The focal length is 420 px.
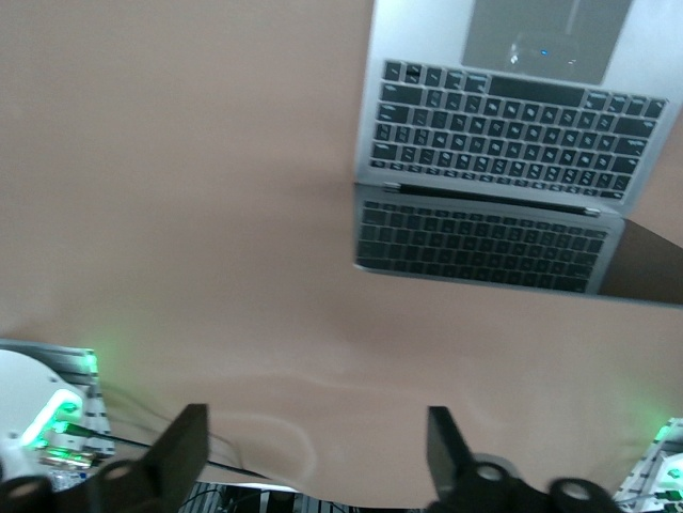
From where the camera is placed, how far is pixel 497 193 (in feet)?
1.434

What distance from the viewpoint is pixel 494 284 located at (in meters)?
0.255

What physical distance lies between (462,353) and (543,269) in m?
0.278

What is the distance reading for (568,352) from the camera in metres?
0.538

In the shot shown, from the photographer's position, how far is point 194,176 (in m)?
0.435

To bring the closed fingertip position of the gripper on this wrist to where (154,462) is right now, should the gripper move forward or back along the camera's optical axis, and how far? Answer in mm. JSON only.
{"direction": "back", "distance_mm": 49}

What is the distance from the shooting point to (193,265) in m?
0.484

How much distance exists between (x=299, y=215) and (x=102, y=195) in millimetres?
214

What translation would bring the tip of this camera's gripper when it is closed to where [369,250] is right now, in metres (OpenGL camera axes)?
(0.027, 0.069, -0.112)

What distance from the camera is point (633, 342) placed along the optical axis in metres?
0.531

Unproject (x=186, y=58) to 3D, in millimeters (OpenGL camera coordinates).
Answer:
(-148, 190, -384)

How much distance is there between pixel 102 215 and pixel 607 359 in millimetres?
649

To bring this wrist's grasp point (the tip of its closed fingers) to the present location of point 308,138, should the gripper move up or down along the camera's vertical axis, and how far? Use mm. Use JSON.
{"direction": "up", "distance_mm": 186}

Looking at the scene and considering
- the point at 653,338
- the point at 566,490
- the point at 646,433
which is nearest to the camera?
the point at 566,490

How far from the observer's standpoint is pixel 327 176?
1.426 ft

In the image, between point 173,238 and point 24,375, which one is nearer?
point 173,238

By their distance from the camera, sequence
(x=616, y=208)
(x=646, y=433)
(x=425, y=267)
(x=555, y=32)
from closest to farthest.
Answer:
(x=425, y=267) < (x=555, y=32) < (x=616, y=208) < (x=646, y=433)

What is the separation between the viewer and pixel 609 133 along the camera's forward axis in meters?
0.407

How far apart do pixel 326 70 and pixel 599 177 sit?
30.0 centimetres

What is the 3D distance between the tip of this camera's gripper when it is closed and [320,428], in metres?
0.480

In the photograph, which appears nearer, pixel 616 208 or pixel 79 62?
pixel 79 62

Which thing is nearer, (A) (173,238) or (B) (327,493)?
(A) (173,238)

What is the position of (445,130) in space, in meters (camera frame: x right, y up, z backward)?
(0.099, 0.128, -0.406)

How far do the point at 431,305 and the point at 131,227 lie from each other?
0.361 meters

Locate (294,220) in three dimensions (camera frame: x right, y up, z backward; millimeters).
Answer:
(-56, 45, -457)

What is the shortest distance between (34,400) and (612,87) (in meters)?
0.751

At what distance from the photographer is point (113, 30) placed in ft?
1.226
